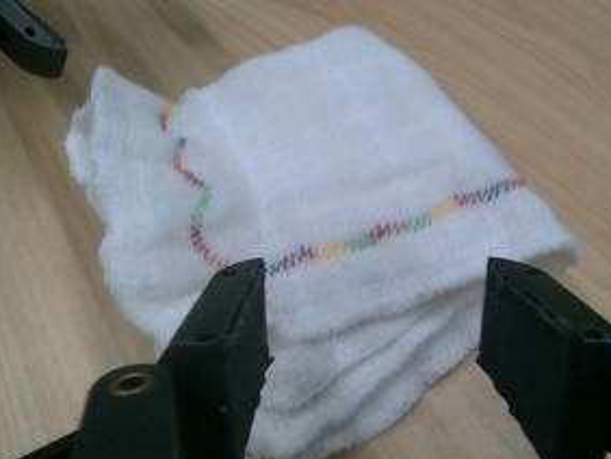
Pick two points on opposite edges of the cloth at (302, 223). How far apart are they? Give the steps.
Physical size ≈ 14.1 cm
Endpoints: (185, 94), (439, 375)
Size in pixels = √((439 − 185)² + (375 − 94)²) = 379 px
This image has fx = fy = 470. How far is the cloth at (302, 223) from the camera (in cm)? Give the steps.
Depth = focal length × physical size ÷ size in pixels = 470 × 14.1 ÷ 379 = 17.5 cm
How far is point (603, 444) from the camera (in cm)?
7.5
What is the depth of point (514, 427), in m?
0.15
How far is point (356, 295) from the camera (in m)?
0.15
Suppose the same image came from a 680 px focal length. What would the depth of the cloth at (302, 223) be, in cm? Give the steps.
Depth = focal length × physical size ÷ size in pixels = 680 × 14.1 ÷ 379 = 25.3 cm
